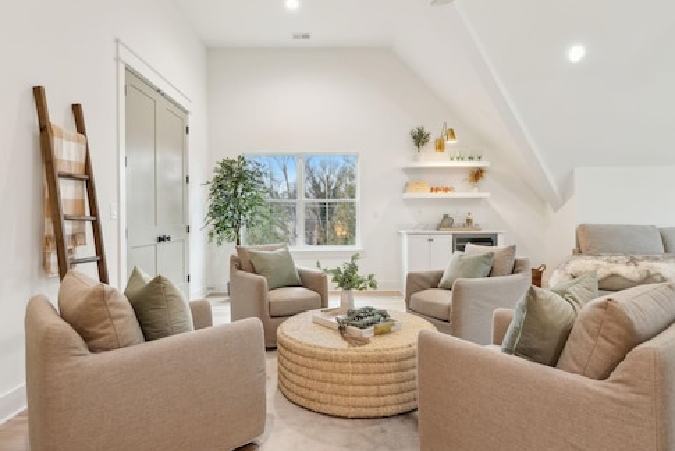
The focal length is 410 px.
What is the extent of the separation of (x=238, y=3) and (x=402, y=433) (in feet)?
15.5

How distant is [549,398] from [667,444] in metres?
0.29

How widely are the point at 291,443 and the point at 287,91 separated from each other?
17.0 feet

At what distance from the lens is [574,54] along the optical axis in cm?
425

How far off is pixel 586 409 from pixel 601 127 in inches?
189

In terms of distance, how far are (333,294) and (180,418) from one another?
4.11m

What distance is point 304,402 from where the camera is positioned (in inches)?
89.1

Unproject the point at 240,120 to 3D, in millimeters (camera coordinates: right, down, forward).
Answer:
(-1448, -1558, 6124)

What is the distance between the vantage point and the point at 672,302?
1466mm

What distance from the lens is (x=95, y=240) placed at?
9.63ft

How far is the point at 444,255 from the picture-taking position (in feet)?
18.5

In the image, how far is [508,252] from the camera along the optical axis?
3.40 meters

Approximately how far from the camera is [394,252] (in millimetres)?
6149

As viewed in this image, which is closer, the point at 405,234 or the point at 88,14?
the point at 88,14

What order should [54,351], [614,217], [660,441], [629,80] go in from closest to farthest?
[660,441], [54,351], [629,80], [614,217]

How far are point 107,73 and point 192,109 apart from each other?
2065 mm

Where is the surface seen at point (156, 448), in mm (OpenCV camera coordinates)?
(-694, 857, 1567)

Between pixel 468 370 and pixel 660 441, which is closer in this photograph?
pixel 660 441

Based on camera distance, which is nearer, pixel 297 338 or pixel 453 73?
pixel 297 338

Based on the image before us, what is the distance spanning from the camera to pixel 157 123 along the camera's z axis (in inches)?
171

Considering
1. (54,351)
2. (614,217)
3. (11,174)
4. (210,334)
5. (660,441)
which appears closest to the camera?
(660,441)

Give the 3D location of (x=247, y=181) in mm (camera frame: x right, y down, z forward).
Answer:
(-1188, -573, 5406)

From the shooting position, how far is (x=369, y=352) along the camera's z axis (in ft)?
6.98
